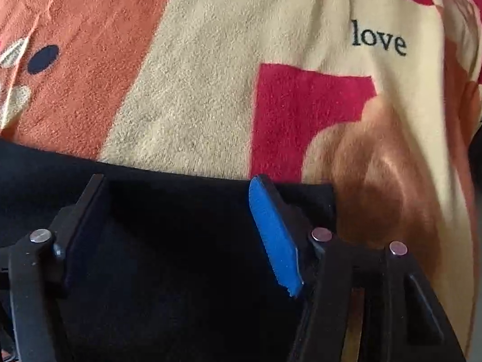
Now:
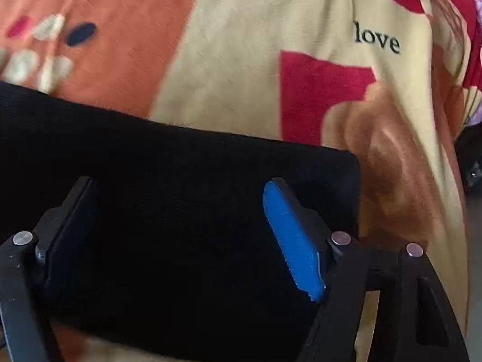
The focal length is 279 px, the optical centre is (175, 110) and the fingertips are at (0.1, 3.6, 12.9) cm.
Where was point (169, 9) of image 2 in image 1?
[135, 23]
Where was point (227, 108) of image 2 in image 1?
[187, 142]
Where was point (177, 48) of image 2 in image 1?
[139, 69]
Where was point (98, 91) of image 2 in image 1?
[52, 127]
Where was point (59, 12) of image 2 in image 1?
[26, 35]
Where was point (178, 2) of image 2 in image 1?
[146, 14]
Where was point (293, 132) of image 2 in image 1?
[266, 168]
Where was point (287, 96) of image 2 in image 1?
[264, 121]
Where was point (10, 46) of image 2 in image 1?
out of view
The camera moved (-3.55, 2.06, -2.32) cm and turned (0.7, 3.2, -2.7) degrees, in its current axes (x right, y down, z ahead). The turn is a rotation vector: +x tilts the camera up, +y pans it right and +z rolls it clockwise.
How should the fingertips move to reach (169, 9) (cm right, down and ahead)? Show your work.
Same point in image 1: (135, 23)
Lens distortion: small
Corrected for the turn = (135, 23) rotated by (-0.7, -3.2, 2.7) degrees = (123, 24)
Shift in x = 123 − 169 = -46 px
Pixels from centre = 123 − 175 = -52 px
Depth = (focal length × move right − pixels from centre × move ahead) ÷ shift = (279 × (-3.55) − (-52) × (-2.32)) ÷ (-46) = (-990.45 − 120.64) ÷ (-46) = -1111.09 ÷ (-46) = 24.2 cm
Right of the camera ≈ -0.5 cm
Down from the camera ≈ -9.2 cm
From the fingertips = (right, down, depth) − fingertips = (-0.5, -9.2, 24.2) − (0.1, 3.6, 12.9) = (-0.6, -12.8, 11.3) cm
Between the fingers? no
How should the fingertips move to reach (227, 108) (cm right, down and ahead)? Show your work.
Same point in image 1: (187, 142)
Lens distortion: small
Corrected for the turn = (187, 142) rotated by (-0.7, -3.2, 2.7) degrees = (170, 146)
Shift in x = 170 − 227 = -57 px
Pixels from centre = 170 − 175 = -5 px
Depth = (focal length × move right − pixels from centre × move ahead) ÷ shift = (279 × (-3.55) − (-5) × (-2.32)) ÷ (-57) = (-990.45 − 11.6) ÷ (-57) = -1002.05 ÷ (-57) = 17.6 cm
Right of the camera = (x − centre x) × depth ÷ focal length = (227 − 175) × 17.6 ÷ 279 = 3.3 cm
Down from the camera = (y − centre y) × depth ÷ focal length = (108 − 110) × 17.6 ÷ 279 = -0.1 cm
From the fingertips = (right, down, depth) − fingertips = (3.3, -0.1, 17.6) − (0.1, 3.6, 12.9) = (3.2, -3.7, 4.7) cm
Between the fingers? no
